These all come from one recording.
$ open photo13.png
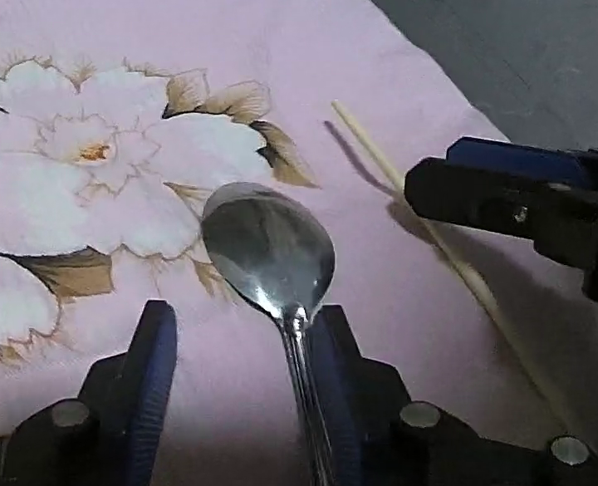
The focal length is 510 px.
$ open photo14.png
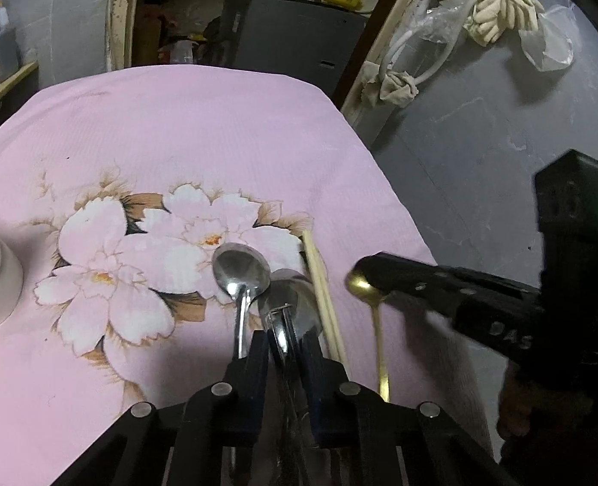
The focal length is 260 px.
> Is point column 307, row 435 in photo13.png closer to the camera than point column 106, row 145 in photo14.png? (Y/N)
Y
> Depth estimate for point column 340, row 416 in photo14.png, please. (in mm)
66 mm
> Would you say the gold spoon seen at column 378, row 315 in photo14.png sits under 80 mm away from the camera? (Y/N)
N
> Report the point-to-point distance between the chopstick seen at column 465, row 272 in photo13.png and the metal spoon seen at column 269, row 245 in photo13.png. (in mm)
72 mm
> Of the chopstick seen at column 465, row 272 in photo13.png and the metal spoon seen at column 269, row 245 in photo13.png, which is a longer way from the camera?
the chopstick
